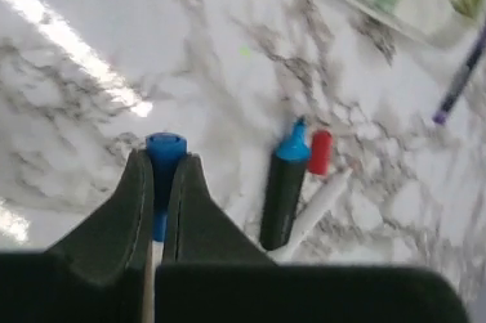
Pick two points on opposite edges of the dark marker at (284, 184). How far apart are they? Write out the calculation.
Actual span ~ 2.3 cm
Edge pixels: (267, 180), (301, 188)
Span in pixels = sqrt((301 - 267)**2 + (188 - 180)**2) = 35 px
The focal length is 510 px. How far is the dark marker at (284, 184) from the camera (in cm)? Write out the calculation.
Depth = focal length * actual span / span in pixels = 510 * 2.3 / 35 = 33.5 cm
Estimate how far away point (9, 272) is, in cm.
3.4
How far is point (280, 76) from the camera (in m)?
0.310
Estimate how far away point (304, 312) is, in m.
0.032
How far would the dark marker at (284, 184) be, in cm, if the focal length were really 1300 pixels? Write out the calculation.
Depth = focal length * actual span / span in pixels = 1300 * 2.3 / 35 = 85.4 cm
